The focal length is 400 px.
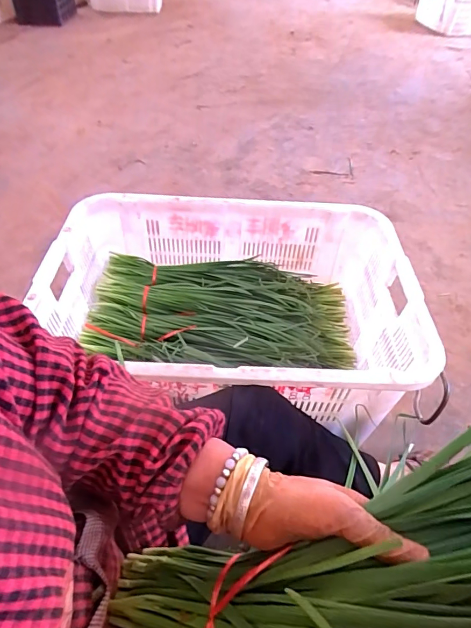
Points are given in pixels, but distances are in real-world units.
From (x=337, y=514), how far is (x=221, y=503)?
86mm

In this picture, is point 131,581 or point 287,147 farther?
point 287,147

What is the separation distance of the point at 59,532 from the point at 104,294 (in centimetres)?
70.1

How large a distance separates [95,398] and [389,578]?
24.6cm

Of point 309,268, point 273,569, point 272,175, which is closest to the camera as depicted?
point 273,569

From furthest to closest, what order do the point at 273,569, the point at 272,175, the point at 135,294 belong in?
the point at 272,175, the point at 135,294, the point at 273,569

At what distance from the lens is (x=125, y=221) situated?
3.082ft

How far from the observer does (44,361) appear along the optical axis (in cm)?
30.5

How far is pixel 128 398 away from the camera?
1.142 feet

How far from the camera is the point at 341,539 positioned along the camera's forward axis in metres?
0.283

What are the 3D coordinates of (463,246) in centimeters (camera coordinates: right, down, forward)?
(80.9, -23.9, 142.1)

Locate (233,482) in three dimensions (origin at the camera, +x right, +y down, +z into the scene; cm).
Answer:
(-0.1, 12.9, 30.6)

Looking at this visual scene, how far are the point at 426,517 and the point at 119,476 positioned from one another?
228mm

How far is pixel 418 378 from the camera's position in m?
0.591

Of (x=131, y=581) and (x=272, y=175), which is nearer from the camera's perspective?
(x=131, y=581)

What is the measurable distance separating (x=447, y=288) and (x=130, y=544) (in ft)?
3.982

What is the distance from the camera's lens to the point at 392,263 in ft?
2.678

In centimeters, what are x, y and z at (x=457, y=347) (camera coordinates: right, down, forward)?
(62.6, 9.3, 113.1)

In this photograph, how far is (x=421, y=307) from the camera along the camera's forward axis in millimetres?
699

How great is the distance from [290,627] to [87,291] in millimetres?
778

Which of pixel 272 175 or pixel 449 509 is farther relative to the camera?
pixel 272 175

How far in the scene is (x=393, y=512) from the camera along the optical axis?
0.283 meters

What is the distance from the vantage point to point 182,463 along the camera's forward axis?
1.007 feet
